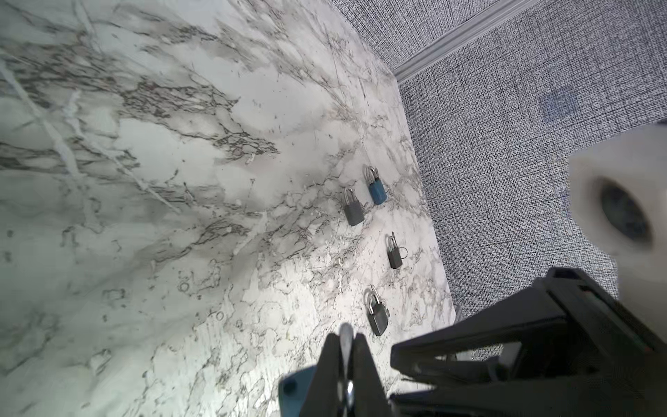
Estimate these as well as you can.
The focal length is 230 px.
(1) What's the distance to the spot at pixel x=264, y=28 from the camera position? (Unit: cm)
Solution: Maybe 27.2 centimeters.
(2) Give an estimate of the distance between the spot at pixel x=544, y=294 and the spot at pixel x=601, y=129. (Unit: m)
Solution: Straight line: 0.707 meters.
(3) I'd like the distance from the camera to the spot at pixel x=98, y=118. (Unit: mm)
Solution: The spot at pixel x=98, y=118 sits about 135 millimeters away.
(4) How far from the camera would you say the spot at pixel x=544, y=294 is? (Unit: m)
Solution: The spot at pixel x=544, y=294 sits about 0.111 meters away.
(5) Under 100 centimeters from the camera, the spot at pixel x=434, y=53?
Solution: Yep.
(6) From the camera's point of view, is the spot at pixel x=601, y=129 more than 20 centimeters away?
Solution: Yep.
